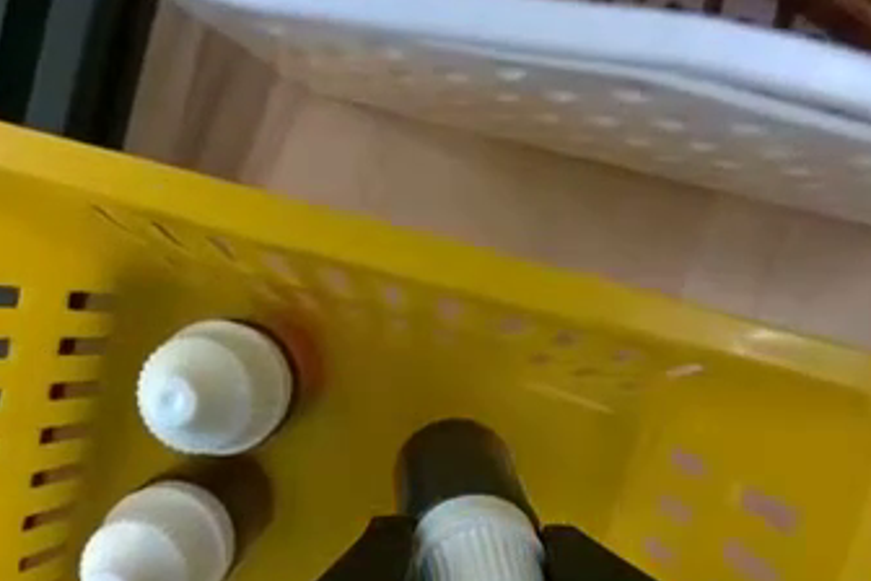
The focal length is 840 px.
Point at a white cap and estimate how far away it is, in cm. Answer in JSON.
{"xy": [216, 377], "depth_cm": 9.9}
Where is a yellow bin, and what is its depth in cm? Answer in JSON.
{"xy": [716, 439], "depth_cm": 11.6}
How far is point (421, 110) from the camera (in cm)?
12.5
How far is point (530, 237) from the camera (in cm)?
13.5
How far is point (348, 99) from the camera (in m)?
0.132
